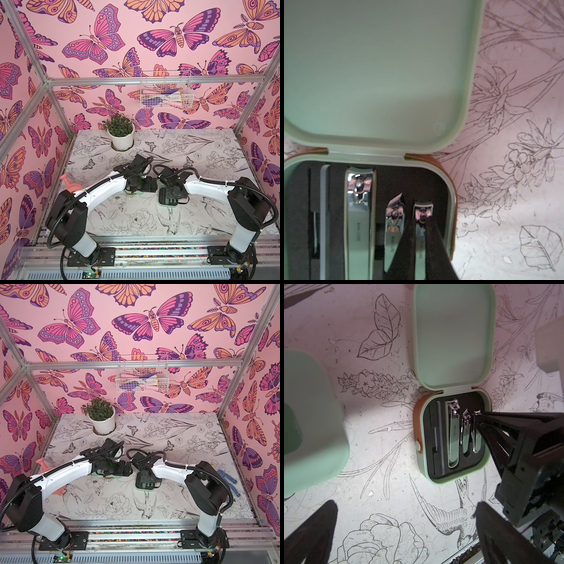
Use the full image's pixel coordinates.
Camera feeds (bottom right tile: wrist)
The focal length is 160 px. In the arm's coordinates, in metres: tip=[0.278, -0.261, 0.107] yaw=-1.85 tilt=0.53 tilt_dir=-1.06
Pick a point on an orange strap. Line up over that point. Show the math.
Orange strap: at (417, 429)
Going straight down, the gripper lands at: (376, 459)
Error right in the picture ≈ 0.048 m
Error up in the picture ≈ 0.032 m
Picture right, in the arm's axes = (cos(yaw), sin(yaw)) = (cos(-1.85), sin(-1.85)) = (-0.276, -0.961)
Picture up, in the arm's axes = (-sin(yaw), cos(yaw)) = (0.961, -0.276)
Move = error right × picture right + error up × picture up = 0.048 × (-0.276, -0.961) + 0.032 × (0.961, -0.276) = (0.018, -0.055) m
New position = tip + move = (0.278, -0.261) + (0.018, -0.055) = (0.296, -0.316) m
Length of the move = √(0.018² + (-0.055)²) = 0.058 m
Already lined up (within 0.02 m)? 0.058 ≥ 0.02, so no
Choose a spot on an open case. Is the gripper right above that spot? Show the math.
Open case: at (447, 470)
Going straight down, the gripper lands at: (376, 459)
Error right in the picture ≈ 0.091 m
Error up in the picture ≈ -0.022 m
Picture right, in the arm's axes = (cos(yaw), sin(yaw)) = (cos(-1.85), sin(-1.85)) = (-0.276, -0.961)
Picture up, in the arm's axes = (-sin(yaw), cos(yaw)) = (0.961, -0.276)
Move = error right × picture right + error up × picture up = 0.091 × (-0.276, -0.961) + (-0.022) × (0.961, -0.276) = (-0.046, -0.081) m
New position = tip + move = (0.278, -0.261) + (-0.046, -0.081) = (0.232, -0.342) m
Length of the move = √((-0.046)² + (-0.081)²) = 0.093 m
Lined up (within 0.02 m)? 0.093 ≥ 0.02, so no
